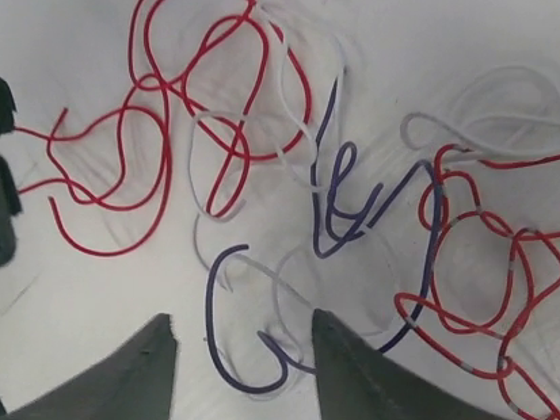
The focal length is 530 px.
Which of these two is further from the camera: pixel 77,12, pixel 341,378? pixel 77,12
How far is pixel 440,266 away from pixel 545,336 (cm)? 3.5cm
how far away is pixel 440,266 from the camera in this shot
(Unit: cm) 16.6cm
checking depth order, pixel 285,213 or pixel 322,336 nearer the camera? pixel 322,336
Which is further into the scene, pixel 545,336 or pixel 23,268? pixel 23,268
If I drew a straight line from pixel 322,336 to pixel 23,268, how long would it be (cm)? 16.9cm
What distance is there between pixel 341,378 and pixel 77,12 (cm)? 20.7cm
